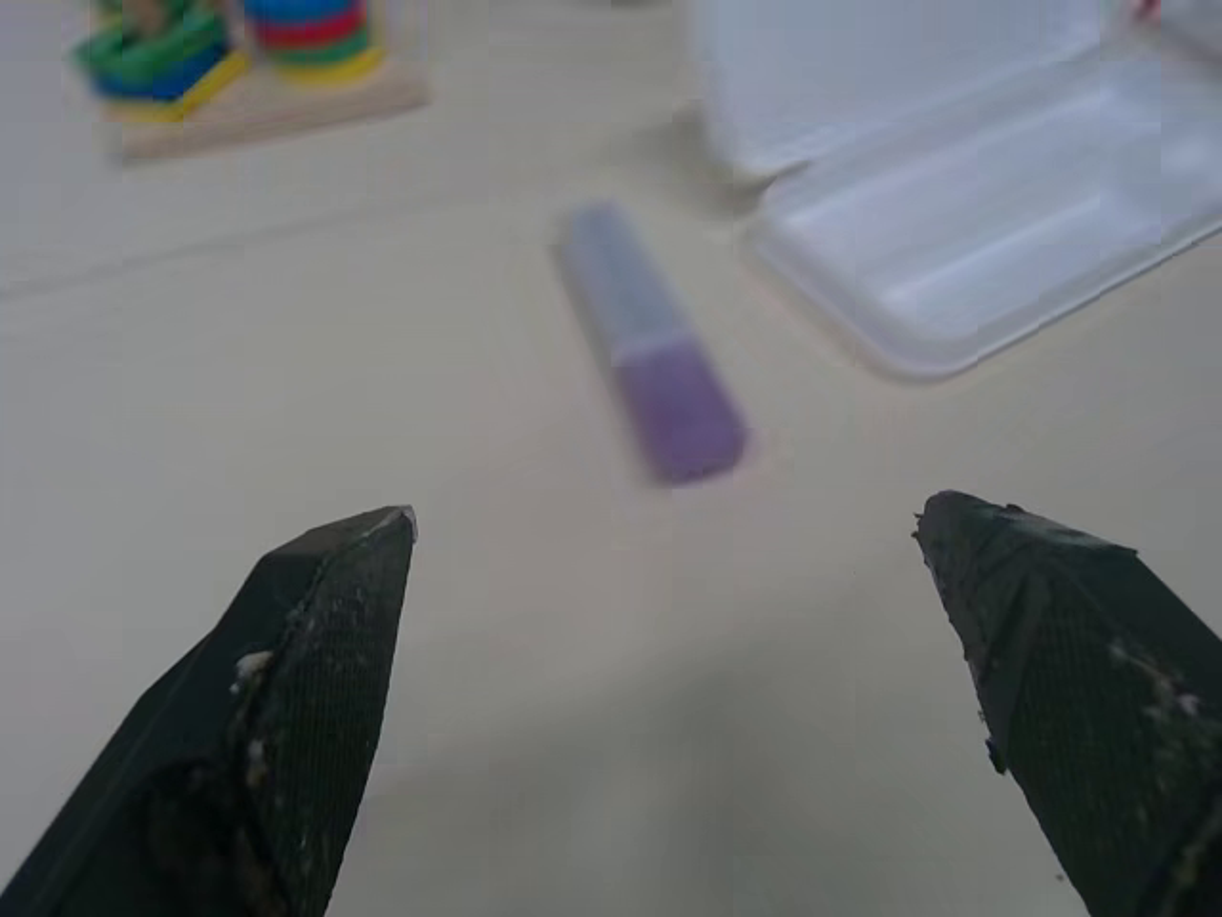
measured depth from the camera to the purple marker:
204 millimeters
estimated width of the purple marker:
26 millimeters
